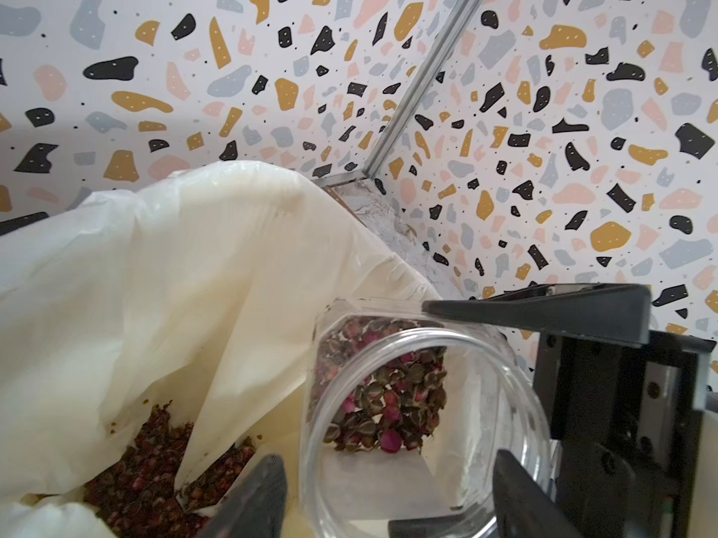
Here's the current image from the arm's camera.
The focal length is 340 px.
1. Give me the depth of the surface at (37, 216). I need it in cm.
roughly 44.2 centimeters
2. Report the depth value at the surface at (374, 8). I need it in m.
roughly 0.530 meters
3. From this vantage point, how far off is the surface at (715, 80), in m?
roughly 0.467 meters
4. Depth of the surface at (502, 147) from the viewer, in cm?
roughly 68.5 centimeters
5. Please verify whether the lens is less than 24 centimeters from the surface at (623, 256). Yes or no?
no
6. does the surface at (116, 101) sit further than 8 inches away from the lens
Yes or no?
yes
